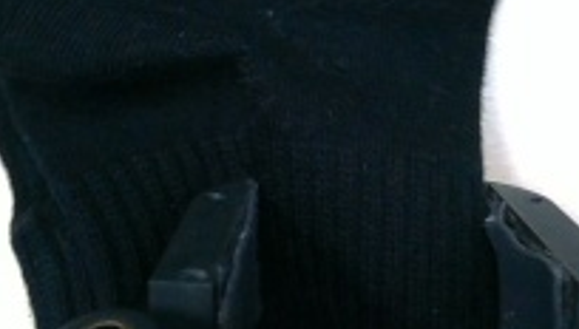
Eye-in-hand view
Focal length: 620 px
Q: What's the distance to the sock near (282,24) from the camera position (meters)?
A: Depth: 0.097m.
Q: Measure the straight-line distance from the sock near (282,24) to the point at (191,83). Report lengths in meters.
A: About 0.017m apart.
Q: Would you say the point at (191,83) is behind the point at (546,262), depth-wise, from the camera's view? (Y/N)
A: Y
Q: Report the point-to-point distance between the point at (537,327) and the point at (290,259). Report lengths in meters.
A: They're about 0.038m apart.
